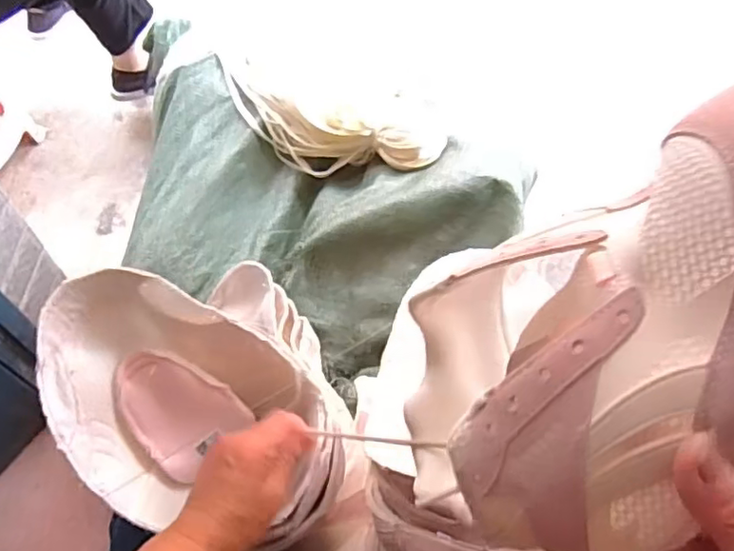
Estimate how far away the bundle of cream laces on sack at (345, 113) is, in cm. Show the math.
Opposite edges: (226, 84), (447, 144)
Real size ~ 32.4 cm
Size in pixels = sqrt((447 - 226)**2 + (144 - 84)**2) = 229 px
Focal length ~ 610 px
Distance from the camera = focal length * real size / size in pixels = 610 * 32.4 / 229 = 86.3 cm
